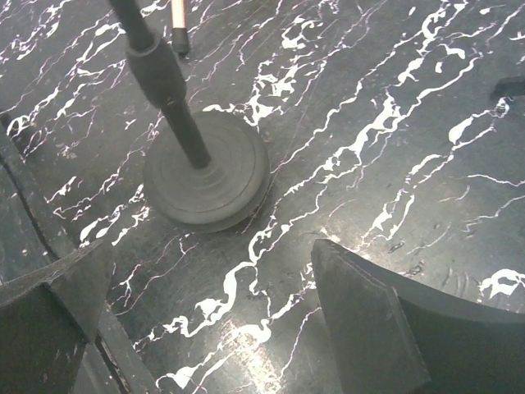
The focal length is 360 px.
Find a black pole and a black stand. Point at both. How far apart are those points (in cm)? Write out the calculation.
Black pole: pixel (153, 66), depth: about 18.9 cm
Black stand: pixel (207, 159), depth: about 30.4 cm
Difference across the image: about 4.5 cm
Depth difference = 30.4 - 18.9 = 11.5 cm
Total distance = sqrt(difference across the image^2 + depth difference^2) = sqrt(4.5^2 + 11.5^2) = 12.3 cm
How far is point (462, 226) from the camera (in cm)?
27.5
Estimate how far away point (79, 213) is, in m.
0.390
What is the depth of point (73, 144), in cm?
42.4
